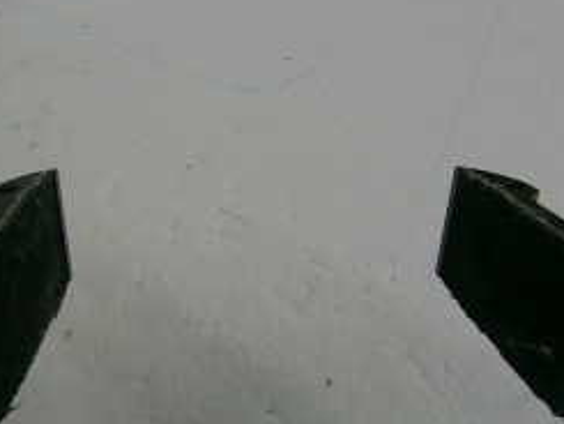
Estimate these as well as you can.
The spot at (141, 390) lies at roughly 140 mm from the camera.
Measured from the camera, the farther of the spot at (351, 54) and the spot at (479, 208) is the spot at (351, 54).
As the crow flies, the spot at (224, 51) to the spot at (141, 390) is 169 mm.
From where the picture was taken, the spot at (224, 51) is about 247 mm away.
